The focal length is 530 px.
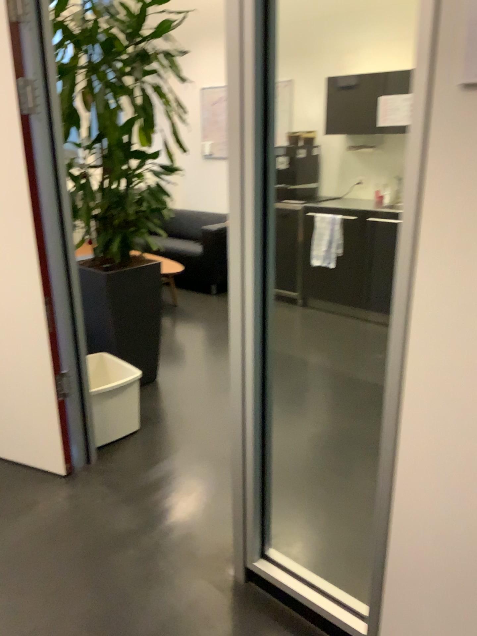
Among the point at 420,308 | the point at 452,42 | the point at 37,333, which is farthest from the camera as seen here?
the point at 37,333

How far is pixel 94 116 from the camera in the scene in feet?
8.67

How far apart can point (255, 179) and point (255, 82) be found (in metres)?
0.23

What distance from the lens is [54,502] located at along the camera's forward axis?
84.5 inches

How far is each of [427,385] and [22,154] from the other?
64.0 inches

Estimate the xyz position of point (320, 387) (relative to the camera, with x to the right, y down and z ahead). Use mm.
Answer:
(489, 451, 3133)

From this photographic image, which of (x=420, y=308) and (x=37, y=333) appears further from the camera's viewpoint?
(x=37, y=333)

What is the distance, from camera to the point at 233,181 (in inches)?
53.5

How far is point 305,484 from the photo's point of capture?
226 cm

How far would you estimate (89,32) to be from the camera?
2.48 m

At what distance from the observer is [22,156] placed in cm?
196

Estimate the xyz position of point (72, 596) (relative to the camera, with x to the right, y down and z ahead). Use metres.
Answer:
(-0.53, 0.91, 1.70)

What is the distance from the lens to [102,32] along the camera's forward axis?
101 inches

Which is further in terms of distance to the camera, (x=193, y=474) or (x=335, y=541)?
(x=193, y=474)

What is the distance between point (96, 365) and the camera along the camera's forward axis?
9.12ft

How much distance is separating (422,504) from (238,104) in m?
1.05

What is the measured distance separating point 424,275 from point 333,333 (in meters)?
2.91

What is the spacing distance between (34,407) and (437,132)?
1973mm

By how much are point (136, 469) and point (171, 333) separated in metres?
1.78

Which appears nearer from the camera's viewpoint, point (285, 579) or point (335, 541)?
point (285, 579)

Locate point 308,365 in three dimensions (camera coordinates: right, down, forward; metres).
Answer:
(0.46, 0.35, 3.43)

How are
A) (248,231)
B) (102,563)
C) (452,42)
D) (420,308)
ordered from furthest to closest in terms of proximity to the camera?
(102,563) > (248,231) > (420,308) > (452,42)

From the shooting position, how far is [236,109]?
4.29 feet
